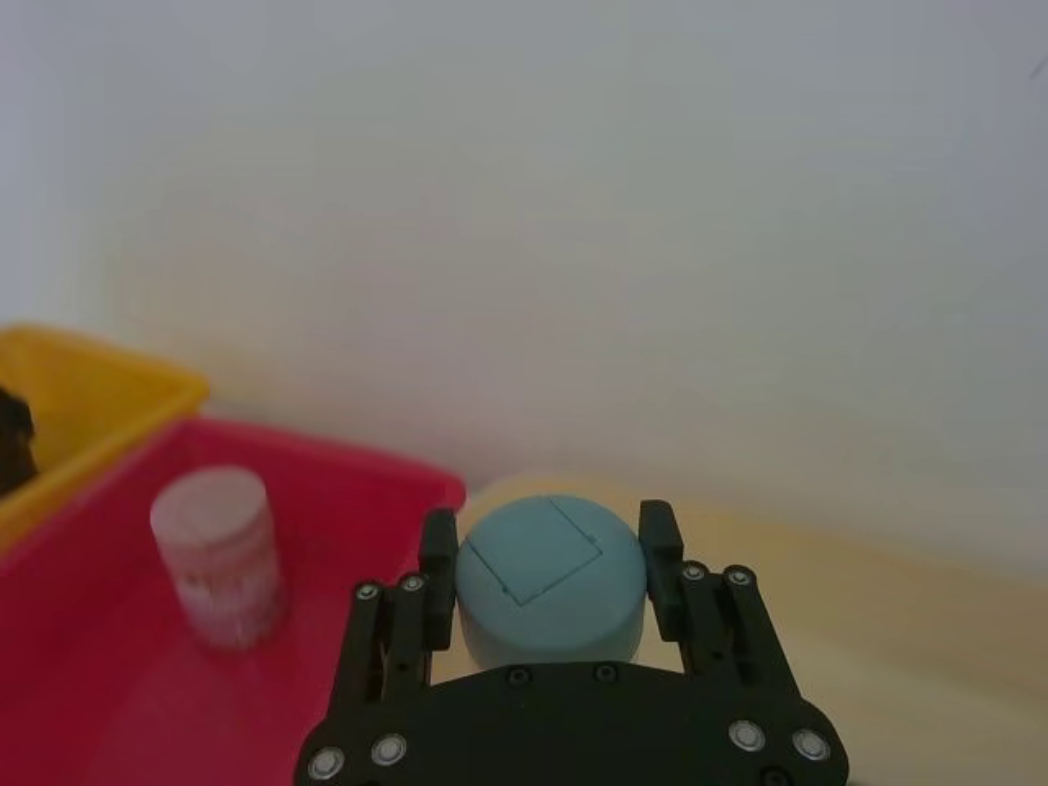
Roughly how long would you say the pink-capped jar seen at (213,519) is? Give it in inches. 3.5 inches
